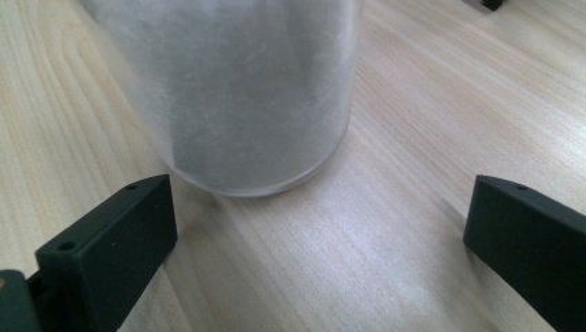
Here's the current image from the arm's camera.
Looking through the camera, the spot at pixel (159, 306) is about 8 centimetres away.
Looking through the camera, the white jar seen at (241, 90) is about 5 centimetres away.
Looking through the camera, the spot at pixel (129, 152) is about 10 centimetres away.
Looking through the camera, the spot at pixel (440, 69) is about 12 centimetres away.
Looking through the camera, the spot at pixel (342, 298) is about 8 centimetres away.
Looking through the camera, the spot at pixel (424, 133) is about 11 centimetres away.
